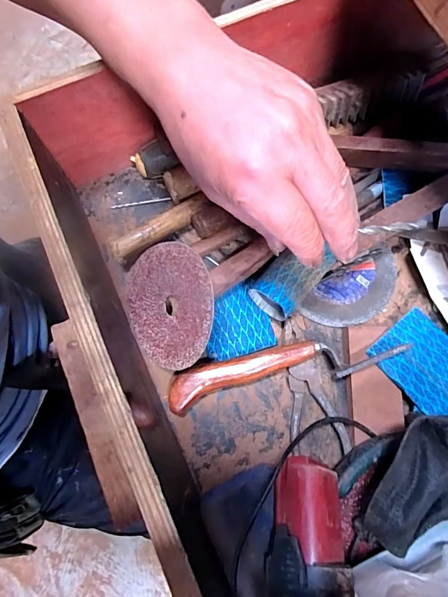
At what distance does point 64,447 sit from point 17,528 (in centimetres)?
9.5

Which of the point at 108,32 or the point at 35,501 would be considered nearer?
the point at 108,32

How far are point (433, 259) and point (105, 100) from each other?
0.995 ft

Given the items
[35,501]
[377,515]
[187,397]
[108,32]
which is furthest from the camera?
[35,501]

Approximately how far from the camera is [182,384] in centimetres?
28.0

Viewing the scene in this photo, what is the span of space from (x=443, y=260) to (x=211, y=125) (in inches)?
9.91

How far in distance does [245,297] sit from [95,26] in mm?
208

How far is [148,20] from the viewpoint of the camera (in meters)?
0.195

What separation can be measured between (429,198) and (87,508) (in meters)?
0.506

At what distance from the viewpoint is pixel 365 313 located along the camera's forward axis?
0.311 metres

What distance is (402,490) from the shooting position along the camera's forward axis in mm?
222

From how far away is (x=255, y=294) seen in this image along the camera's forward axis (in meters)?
0.305

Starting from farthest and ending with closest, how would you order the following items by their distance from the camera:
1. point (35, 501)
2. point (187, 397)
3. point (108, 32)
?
1. point (35, 501)
2. point (187, 397)
3. point (108, 32)

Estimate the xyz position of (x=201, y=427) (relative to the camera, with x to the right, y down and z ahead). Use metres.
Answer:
(-0.018, 0.104, 0.289)

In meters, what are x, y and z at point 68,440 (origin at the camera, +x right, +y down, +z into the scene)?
(-0.195, 0.179, 0.448)

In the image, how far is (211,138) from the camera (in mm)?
186

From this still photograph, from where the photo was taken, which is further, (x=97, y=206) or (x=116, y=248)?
(x=97, y=206)

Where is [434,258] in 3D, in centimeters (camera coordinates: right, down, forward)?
(18.8, -3.5, 32.5)

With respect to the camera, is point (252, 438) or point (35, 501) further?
point (35, 501)

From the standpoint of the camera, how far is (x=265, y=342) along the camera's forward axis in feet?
0.987

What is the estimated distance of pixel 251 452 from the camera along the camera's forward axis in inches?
11.16

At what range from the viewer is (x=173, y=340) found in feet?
0.910

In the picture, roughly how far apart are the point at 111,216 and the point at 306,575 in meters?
0.306
